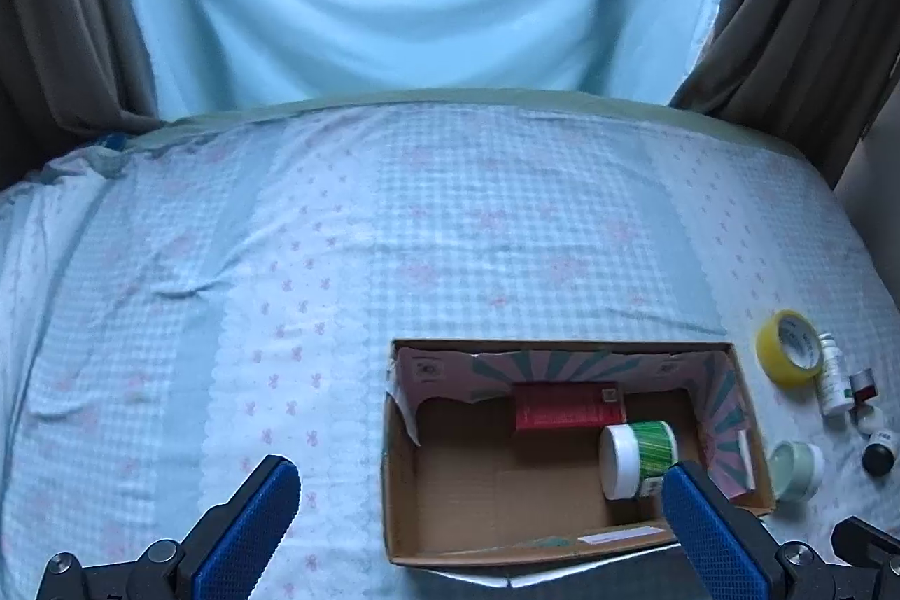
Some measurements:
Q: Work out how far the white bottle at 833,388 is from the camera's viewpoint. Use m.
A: 0.41 meters
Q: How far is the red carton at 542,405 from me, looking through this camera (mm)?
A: 374 millimeters
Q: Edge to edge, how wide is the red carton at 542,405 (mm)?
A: 42 millimeters
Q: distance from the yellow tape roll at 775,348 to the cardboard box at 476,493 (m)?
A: 0.38 meters
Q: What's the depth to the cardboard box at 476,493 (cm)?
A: 37 centimeters
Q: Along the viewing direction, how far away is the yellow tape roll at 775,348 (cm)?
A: 43 centimeters
